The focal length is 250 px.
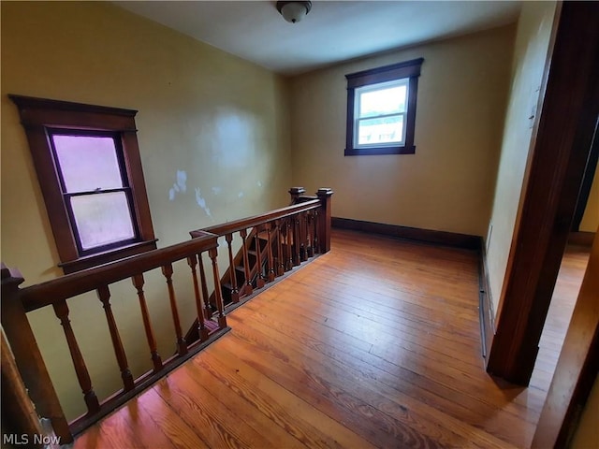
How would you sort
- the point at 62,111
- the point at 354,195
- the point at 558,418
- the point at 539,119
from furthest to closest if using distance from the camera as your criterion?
the point at 354,195 → the point at 62,111 → the point at 539,119 → the point at 558,418

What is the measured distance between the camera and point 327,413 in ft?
3.90

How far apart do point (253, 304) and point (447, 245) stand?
8.59ft

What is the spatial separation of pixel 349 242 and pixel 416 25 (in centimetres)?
253

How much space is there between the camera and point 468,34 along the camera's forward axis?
2.72 m

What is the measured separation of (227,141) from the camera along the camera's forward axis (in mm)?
3340

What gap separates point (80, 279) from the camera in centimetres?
108

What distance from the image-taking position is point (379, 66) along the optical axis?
3293 mm

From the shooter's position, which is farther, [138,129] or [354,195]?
[354,195]

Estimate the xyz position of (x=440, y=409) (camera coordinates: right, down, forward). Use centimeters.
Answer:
(68, 89, 119)

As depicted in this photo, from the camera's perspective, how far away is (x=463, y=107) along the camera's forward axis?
2902 millimetres

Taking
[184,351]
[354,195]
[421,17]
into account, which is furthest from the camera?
[354,195]

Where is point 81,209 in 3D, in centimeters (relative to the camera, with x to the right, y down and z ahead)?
(-194, -14, 221)

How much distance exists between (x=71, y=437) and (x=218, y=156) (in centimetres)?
282

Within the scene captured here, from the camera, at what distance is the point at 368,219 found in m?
3.83

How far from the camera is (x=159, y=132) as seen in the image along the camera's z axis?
2.62 meters

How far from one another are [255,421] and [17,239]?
2.17 meters

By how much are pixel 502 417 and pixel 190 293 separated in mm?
3020

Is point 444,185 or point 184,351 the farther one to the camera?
point 444,185

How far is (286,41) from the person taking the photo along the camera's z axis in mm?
2891

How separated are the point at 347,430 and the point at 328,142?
12.0 feet

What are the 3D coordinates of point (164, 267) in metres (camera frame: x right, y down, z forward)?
(-0.76, 0.24, 1.40)
